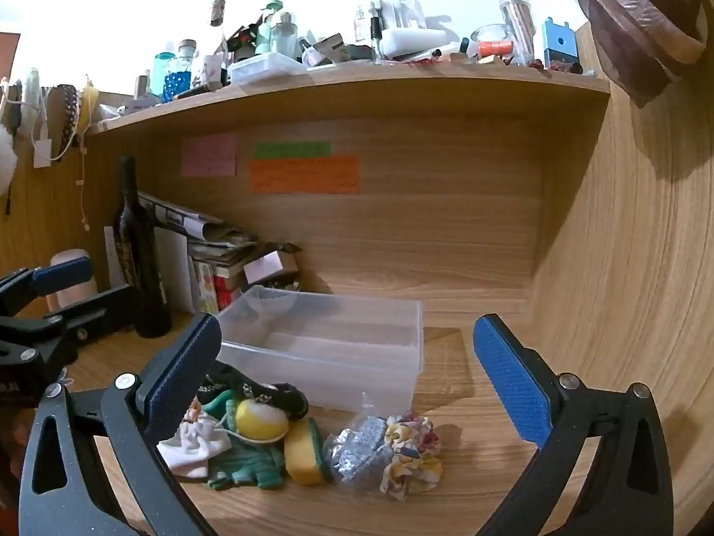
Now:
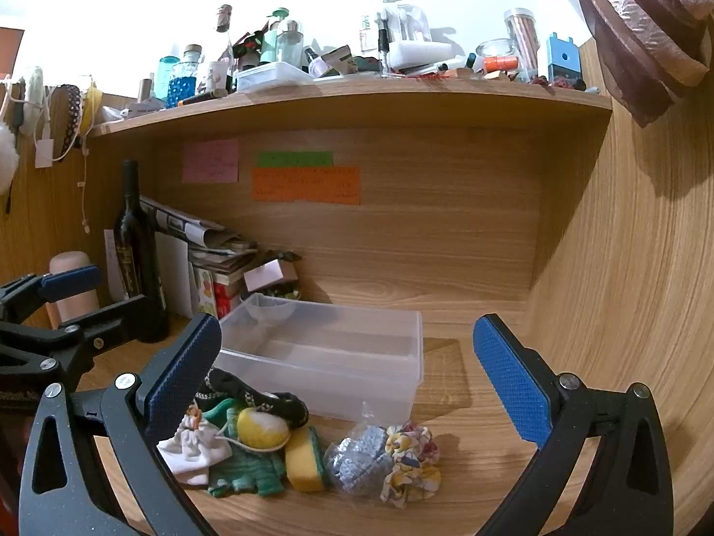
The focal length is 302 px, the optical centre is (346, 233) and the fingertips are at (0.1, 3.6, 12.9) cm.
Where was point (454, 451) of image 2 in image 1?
[456, 442]
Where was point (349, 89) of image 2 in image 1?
[342, 77]
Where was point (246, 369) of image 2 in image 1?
[246, 361]
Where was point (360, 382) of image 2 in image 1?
[360, 372]
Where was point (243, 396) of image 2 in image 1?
[242, 387]
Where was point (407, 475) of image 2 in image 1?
[407, 466]
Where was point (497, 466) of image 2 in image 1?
[500, 457]
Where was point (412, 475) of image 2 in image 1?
[411, 466]
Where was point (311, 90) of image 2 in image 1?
[304, 79]
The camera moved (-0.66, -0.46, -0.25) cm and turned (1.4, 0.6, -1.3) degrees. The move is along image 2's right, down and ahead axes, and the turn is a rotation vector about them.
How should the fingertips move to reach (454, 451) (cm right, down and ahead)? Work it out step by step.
In image 1: (456, 442)
Lens distortion: too large to triangulate
Estimated depth: about 23.3 cm
Right of the camera: about 11.1 cm
Down from the camera: about 22.4 cm
Offset = (right, down, depth) - fingertips = (11.1, 22.4, 23.3) - (0.1, 3.6, 12.9) = (11.0, 18.8, 10.4) cm
Between the fingers? no
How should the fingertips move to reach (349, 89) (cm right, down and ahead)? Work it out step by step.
In image 1: (342, 77)
Lens distortion: too large to triangulate
Estimated depth: about 26.9 cm
Right of the camera: about 0.3 cm
Down from the camera: about -13.9 cm
Offset = (right, down, depth) - fingertips = (0.3, -13.9, 26.9) - (0.1, 3.6, 12.9) = (0.2, -17.5, 14.0) cm
Between the fingers? no
